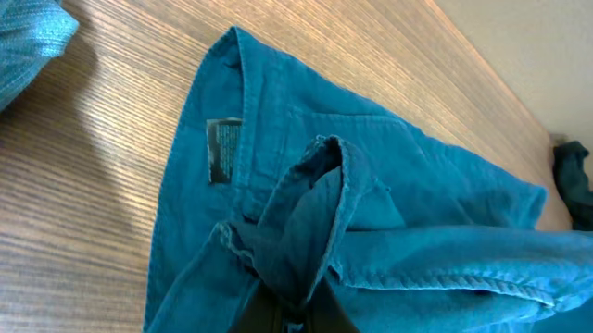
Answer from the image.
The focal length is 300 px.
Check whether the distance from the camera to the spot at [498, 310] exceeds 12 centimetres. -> Yes.
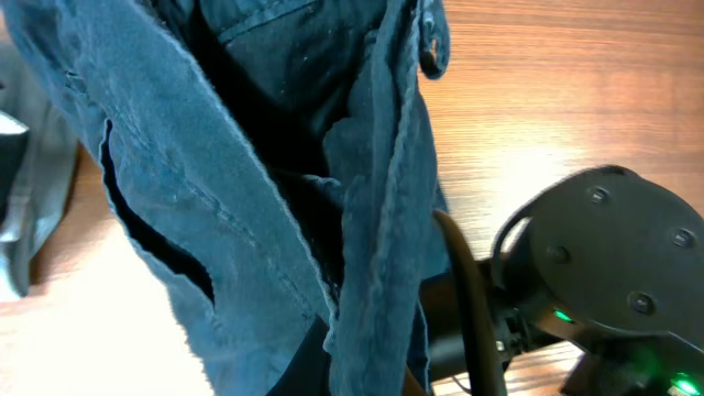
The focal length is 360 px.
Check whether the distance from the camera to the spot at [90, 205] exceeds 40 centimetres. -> No.
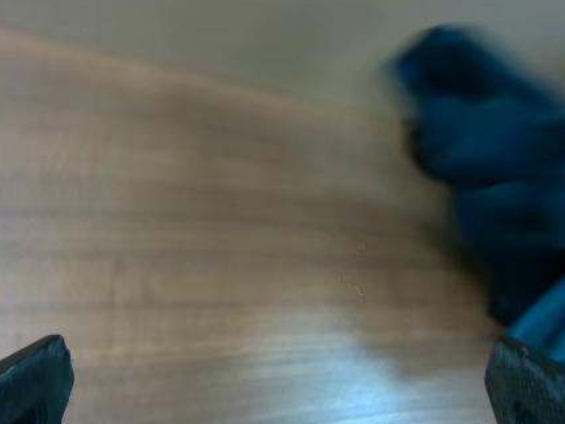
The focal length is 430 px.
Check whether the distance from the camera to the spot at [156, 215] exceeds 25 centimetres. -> Yes.
